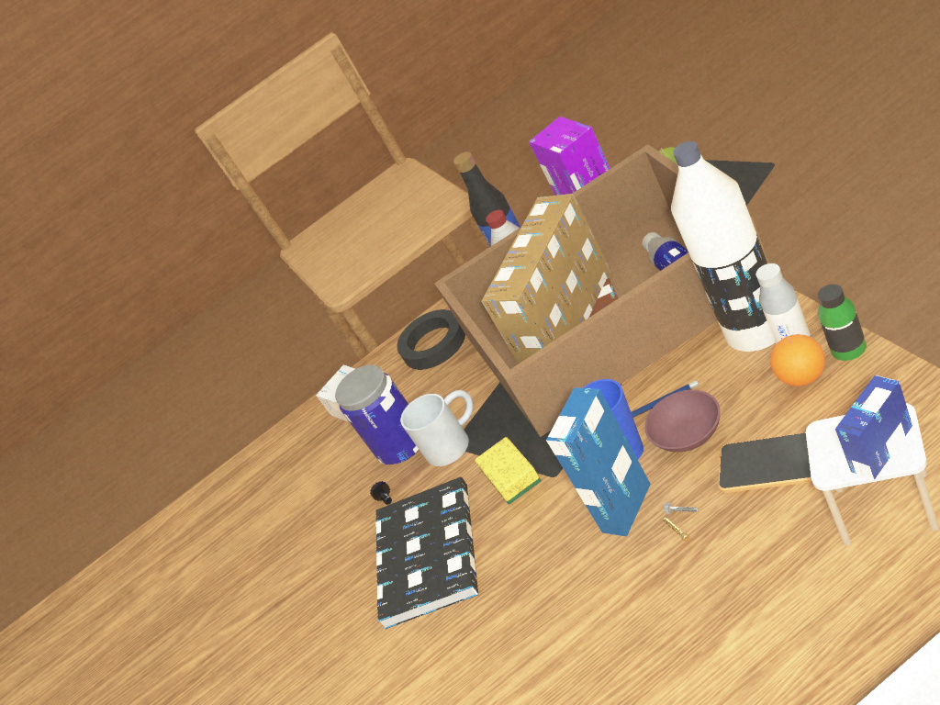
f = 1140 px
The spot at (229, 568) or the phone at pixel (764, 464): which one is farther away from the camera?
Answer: The spot at (229, 568).
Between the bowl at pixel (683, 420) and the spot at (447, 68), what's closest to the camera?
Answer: The bowl at pixel (683, 420).
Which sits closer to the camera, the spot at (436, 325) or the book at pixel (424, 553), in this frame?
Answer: The book at pixel (424, 553).
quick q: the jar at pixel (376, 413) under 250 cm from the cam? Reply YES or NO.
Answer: YES.
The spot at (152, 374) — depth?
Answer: Roughly 377 cm.
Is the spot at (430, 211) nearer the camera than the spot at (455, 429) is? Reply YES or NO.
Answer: NO.
